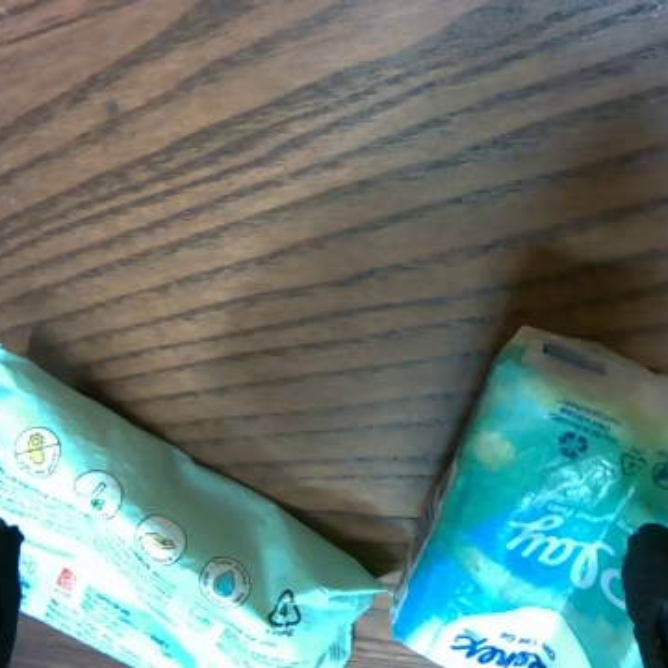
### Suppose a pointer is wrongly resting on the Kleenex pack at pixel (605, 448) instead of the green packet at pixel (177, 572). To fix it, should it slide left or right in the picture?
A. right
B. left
B

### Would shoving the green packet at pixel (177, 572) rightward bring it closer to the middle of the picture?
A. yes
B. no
A

